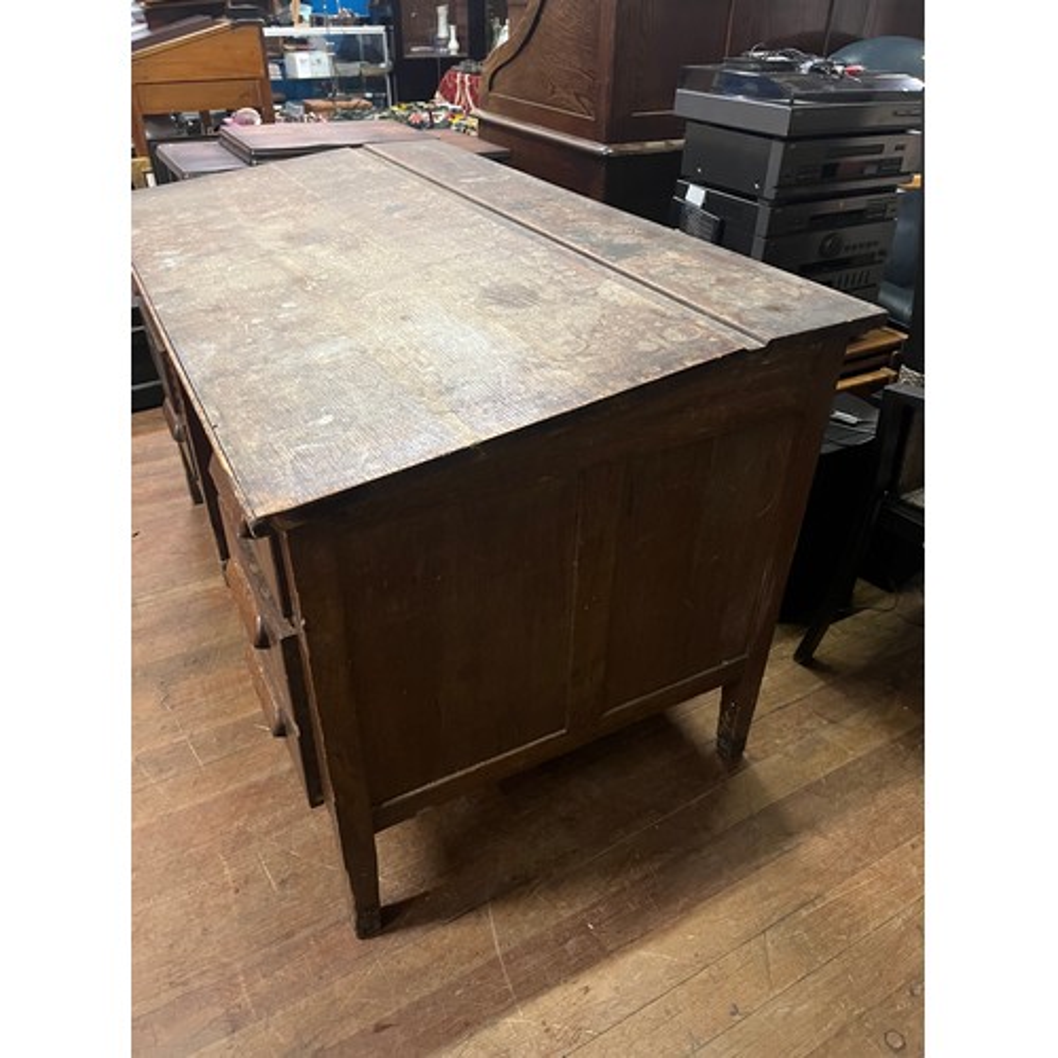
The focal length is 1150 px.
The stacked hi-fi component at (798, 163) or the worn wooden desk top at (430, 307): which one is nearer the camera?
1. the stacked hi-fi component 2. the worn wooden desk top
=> 2. the worn wooden desk top
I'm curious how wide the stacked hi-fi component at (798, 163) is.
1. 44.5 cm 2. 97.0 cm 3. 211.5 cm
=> 1. 44.5 cm
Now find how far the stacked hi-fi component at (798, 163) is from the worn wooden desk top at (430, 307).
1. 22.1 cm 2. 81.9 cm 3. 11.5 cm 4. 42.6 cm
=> 2. 81.9 cm
